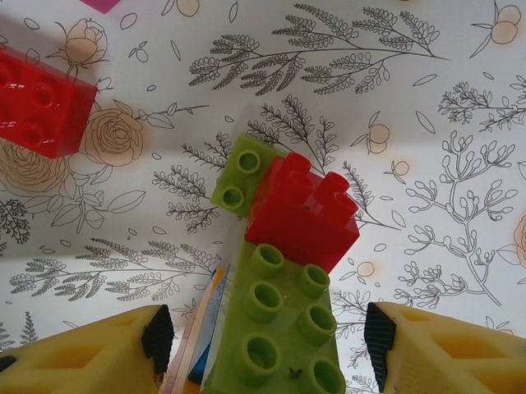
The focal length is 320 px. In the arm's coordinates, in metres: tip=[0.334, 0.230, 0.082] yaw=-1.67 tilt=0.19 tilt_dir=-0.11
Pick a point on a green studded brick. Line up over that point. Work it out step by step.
Green studded brick: at (274, 329)
Spot straight below the gripper: (269, 318)
Gap right in the image ≈ 0.002 m
Gap up in the image ≈ 0.004 m
Image right, in the arm's axes = (cos(yaw), sin(yaw)) = (cos(-1.67), sin(-1.67)) = (-0.099, -0.995)
Image up, in the arm's axes = (-sin(yaw), cos(yaw)) = (0.995, -0.099)
Move = gap right * image right + gap up * image up = 0.002 * (-0.099, -0.995) + 0.004 * (0.995, -0.099) = (0.004, -0.002) m
Target = tip + move = (0.334, 0.230) + (0.004, -0.002) = (0.338, 0.228) m
Length of the move = sqrt(0.004^2 + (-0.002)^2) = 0.004 m
Lined up before moving (within 0.02 m)? 0.004 < 0.02, so yes
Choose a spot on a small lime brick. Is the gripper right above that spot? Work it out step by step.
Small lime brick: at (238, 180)
Spot straight below the gripper: (269, 318)
Gap right in the image ≈ -0.011 m
Gap up in the image ≈ 0.032 m
Image right, in the arm's axes = (cos(yaw), sin(yaw)) = (cos(-1.67), sin(-1.67)) = (-0.099, -0.995)
Image up, in the arm's axes = (-sin(yaw), cos(yaw)) = (0.995, -0.099)
Move = gap right * image right + gap up * image up = -0.011 * (-0.099, -0.995) + 0.032 * (0.995, -0.099) = (0.033, 0.008) m
Target = tip + move = (0.334, 0.230) + (0.033, 0.008) = (0.367, 0.238) m
Length of the move = sqrt(0.033^2 + 0.008^2) = 0.034 m
Lined up (within 0.02 m)? 0.034 >= 0.02, so no
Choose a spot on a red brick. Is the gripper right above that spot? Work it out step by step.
Red brick: at (302, 208)
Spot straight below the gripper: (269, 318)
Gap right in the image ≈ 0.011 m
Gap up in the image ≈ 0.029 m
Image right, in the arm's axes = (cos(yaw), sin(yaw)) = (cos(-1.67), sin(-1.67)) = (-0.099, -0.995)
Image up, in the arm's axes = (-sin(yaw), cos(yaw)) = (0.995, -0.099)
Move = gap right * image right + gap up * image up = 0.011 * (-0.099, -0.995) + 0.029 * (0.995, -0.099) = (0.028, -0.014) m
Target = tip + move = (0.334, 0.230) + (0.028, -0.014) = (0.362, 0.216) m
Length of the move = sqrt(0.028^2 + (-0.014)^2) = 0.031 m
Lined up (within 0.02 m)? 0.031 >= 0.02, so no
